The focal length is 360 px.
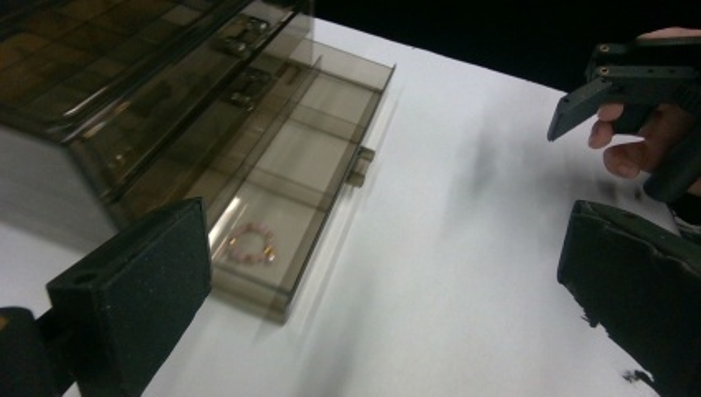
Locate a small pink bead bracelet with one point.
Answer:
[250,243]

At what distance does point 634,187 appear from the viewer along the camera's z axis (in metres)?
0.302

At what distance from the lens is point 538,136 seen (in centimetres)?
32.4

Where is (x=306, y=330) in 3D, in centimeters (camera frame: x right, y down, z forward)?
(-2.4, 7.1, 19.3)

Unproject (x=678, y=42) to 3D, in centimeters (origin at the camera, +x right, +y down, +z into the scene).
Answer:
(18.7, -8.9, 20.3)

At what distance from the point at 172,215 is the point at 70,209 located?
0.376 feet

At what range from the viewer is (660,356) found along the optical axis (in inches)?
2.49

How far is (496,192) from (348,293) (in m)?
0.144

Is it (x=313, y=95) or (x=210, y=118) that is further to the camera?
(x=313, y=95)

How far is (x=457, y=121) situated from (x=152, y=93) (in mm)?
248

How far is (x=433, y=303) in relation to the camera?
0.213 m

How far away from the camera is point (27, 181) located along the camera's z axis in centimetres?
14.5

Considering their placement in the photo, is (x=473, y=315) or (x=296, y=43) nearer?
(x=473, y=315)

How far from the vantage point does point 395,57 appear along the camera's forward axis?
369mm

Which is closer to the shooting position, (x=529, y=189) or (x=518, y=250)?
(x=518, y=250)

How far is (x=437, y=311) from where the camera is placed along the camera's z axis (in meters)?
0.210

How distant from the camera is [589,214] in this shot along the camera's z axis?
0.251 ft

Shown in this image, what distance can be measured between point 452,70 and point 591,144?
0.171 metres
